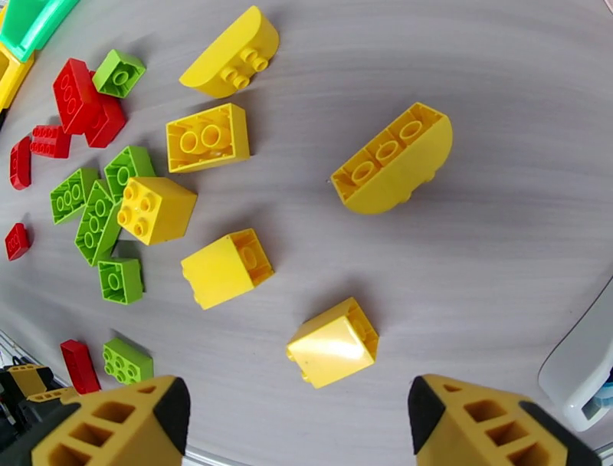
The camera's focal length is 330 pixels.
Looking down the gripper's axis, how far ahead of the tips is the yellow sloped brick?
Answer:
0.060 metres
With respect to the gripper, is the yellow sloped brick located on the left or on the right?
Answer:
right
